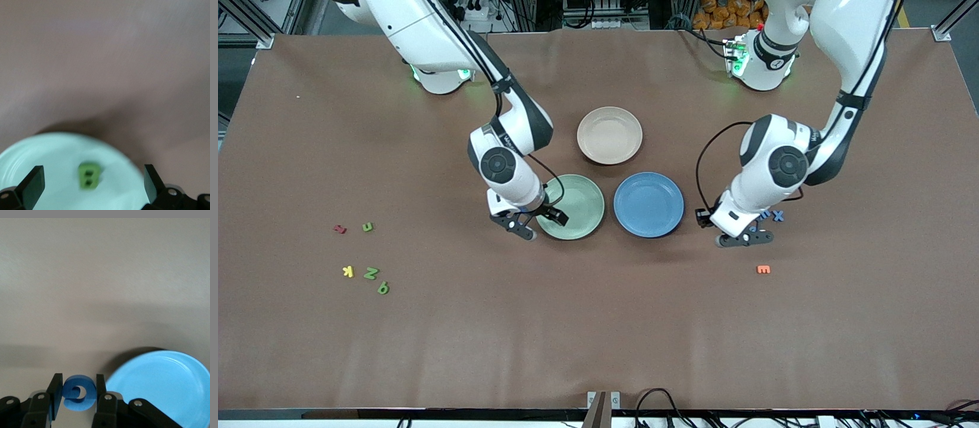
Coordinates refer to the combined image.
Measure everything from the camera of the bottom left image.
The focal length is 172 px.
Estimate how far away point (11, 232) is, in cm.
22.4
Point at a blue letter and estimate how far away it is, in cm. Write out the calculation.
Pixel: (78, 393)
Opposite edges: (79, 374), (79, 411)
Span in the image = 411 − 374 = 37 px
Physical span ≈ 3.2 cm
Depth = focal length × physical span ÷ span in the image = 172 × 3.2 ÷ 37 = 14.9 cm
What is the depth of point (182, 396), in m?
0.296
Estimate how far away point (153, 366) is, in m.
0.277
